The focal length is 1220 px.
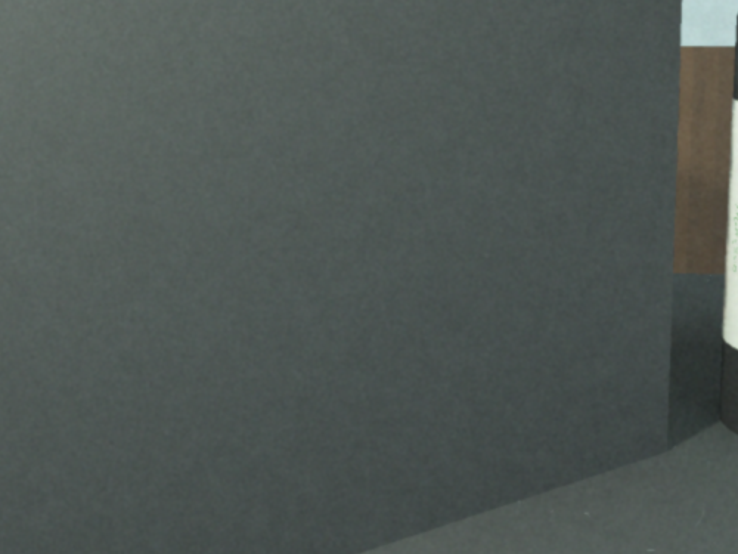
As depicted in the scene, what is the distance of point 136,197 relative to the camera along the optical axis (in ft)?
1.234

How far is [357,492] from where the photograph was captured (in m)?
0.442

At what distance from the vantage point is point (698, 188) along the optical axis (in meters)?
1.094

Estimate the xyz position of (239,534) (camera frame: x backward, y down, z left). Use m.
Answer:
(-0.419, 0.086, 0.043)

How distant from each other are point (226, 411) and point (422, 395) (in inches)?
3.09

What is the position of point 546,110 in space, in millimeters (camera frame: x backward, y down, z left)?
(-455, -63, -67)

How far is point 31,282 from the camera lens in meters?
0.365

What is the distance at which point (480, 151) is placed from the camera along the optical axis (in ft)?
1.449

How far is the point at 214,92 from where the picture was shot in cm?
38.3

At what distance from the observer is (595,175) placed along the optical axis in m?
0.474

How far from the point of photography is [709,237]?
1103mm

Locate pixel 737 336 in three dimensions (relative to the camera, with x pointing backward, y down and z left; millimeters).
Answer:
(-537, 27, -165)

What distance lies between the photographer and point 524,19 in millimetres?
441

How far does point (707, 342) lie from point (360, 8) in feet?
1.183
